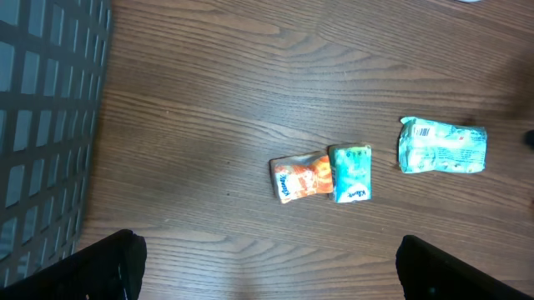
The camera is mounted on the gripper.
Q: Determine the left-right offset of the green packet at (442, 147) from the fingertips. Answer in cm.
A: Close to 24.2cm right.
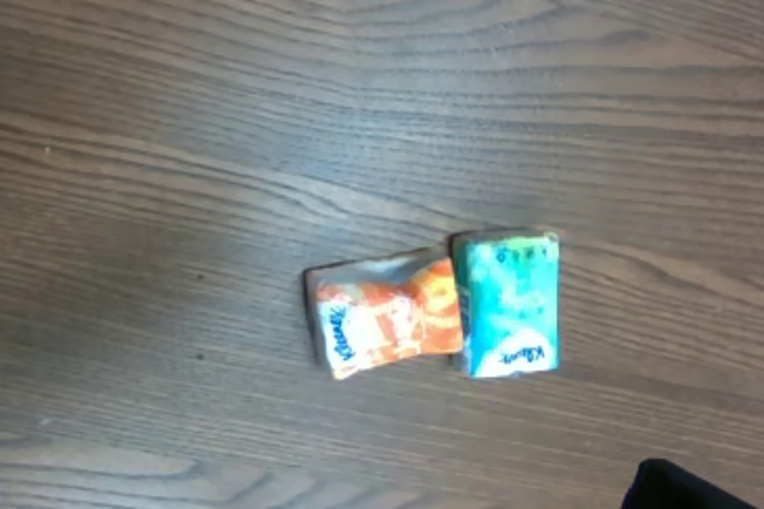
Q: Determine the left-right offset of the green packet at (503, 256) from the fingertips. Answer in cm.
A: Close to 10.4cm right.
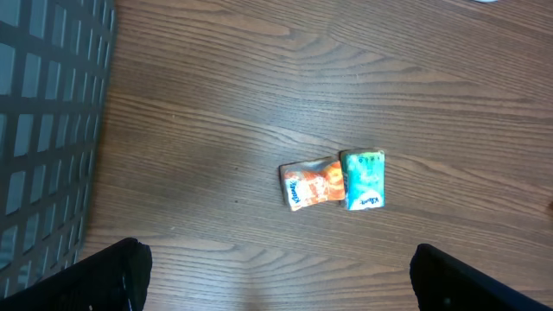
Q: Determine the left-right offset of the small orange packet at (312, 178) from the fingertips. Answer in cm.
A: Close to 4.2cm right.
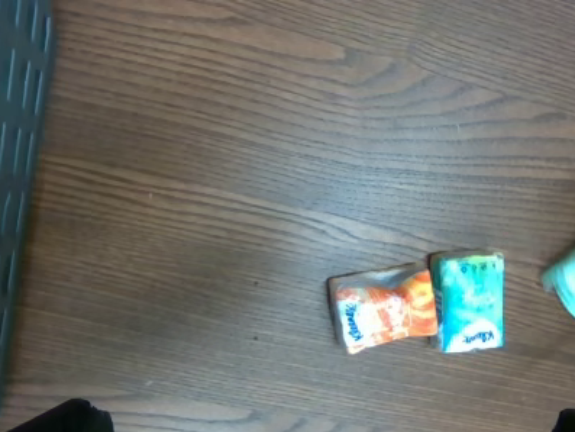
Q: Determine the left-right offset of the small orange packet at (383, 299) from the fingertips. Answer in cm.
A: Close to 4.2cm right.
